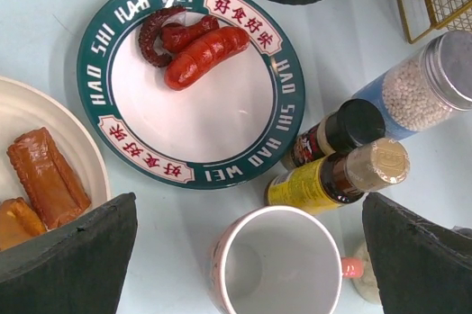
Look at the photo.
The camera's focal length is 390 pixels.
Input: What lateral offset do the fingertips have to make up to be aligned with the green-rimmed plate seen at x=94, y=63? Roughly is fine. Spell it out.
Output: left by five inches
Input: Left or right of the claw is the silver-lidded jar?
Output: right
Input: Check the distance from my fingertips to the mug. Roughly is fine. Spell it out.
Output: seven inches
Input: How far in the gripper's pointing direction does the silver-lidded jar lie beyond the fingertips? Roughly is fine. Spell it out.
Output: five inches
